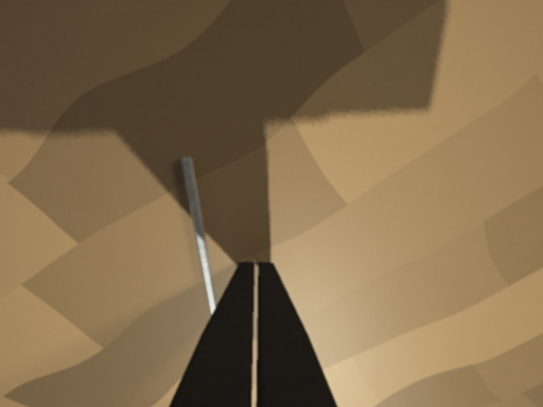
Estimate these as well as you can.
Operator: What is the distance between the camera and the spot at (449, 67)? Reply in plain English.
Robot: Somewhere near 9.6 cm.
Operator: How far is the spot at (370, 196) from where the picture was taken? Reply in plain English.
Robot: Depth: 10.8 cm.
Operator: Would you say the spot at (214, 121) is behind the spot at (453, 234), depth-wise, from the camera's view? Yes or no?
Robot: no
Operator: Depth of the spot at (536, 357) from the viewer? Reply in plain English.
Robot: Roughly 14.2 cm.
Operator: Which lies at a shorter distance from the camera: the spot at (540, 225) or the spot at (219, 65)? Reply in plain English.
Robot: The spot at (219, 65), by the look of it.
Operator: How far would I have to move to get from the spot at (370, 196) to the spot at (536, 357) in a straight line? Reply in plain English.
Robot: 10.2 cm
